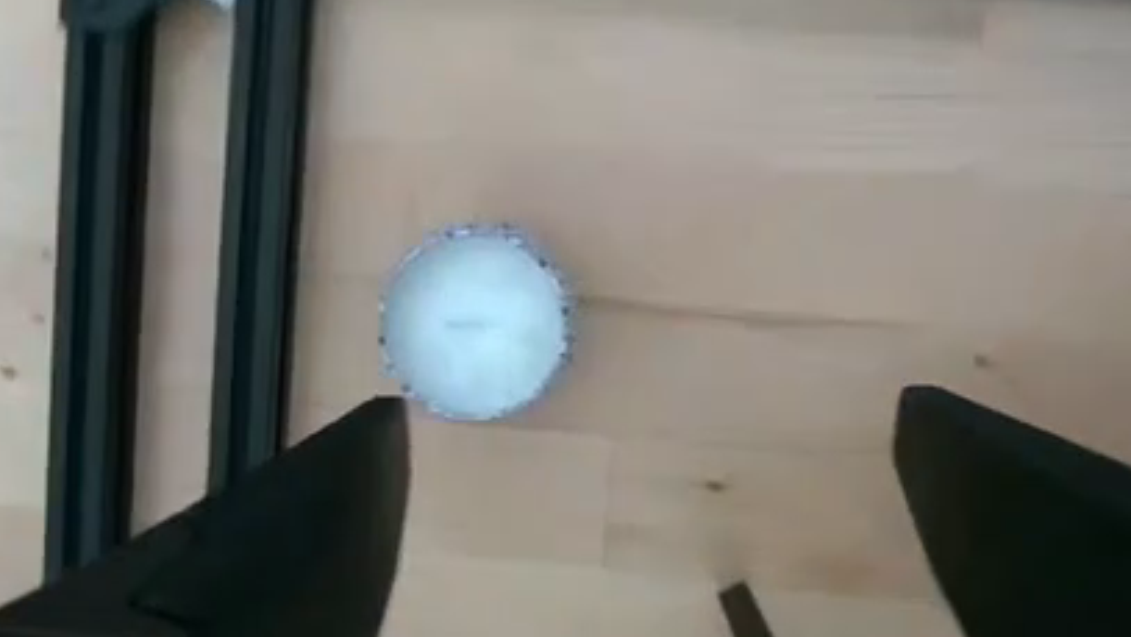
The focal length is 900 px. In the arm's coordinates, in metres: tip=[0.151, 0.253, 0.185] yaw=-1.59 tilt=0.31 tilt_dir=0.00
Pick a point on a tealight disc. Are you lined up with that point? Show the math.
Tealight disc: at (476, 324)
Spot straight below the gripper: (598, 296)
Error right in the image ≈ -0.037 m
Error up in the image ≈ -0.004 m
Image right, in the arm's axes = (cos(yaw), sin(yaw)) = (cos(-1.59), sin(-1.59)) = (-0.019, -1.000)
Image up, in the arm's axes = (-sin(yaw), cos(yaw)) = (1.000, -0.019)
Move = error right × image right + error up × image up = -0.037 × (-0.019, -1.000) + (-0.004) × (1.000, -0.019) = (-0.003, 0.037) m
New position = tip + move = (0.151, 0.253) + (-0.003, 0.037) = (0.148, 0.290) m
Distance to move = √((-0.003)² + 0.037²) = 0.037 m
Lined up (within 0.02 m)? 0.037 ≥ 0.02, so no
